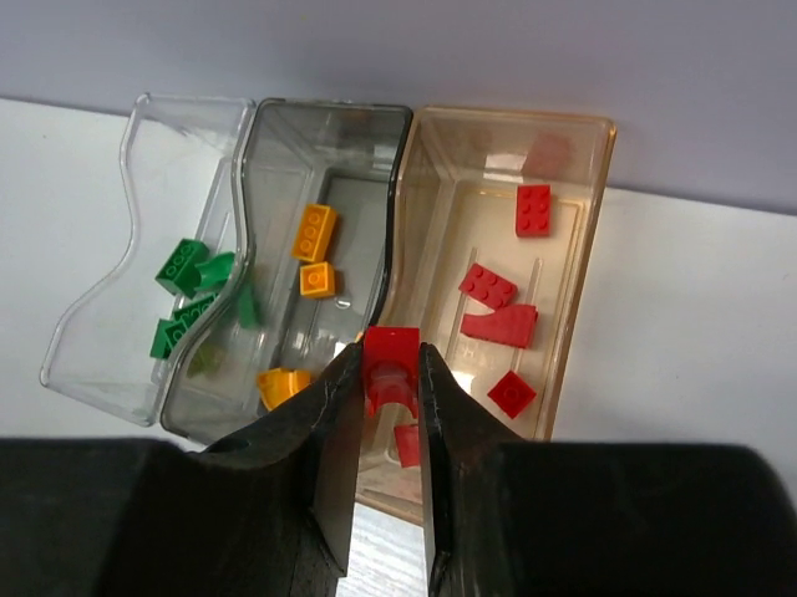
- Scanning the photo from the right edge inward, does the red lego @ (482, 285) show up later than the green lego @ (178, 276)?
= no
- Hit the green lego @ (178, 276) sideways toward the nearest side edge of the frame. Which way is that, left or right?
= left
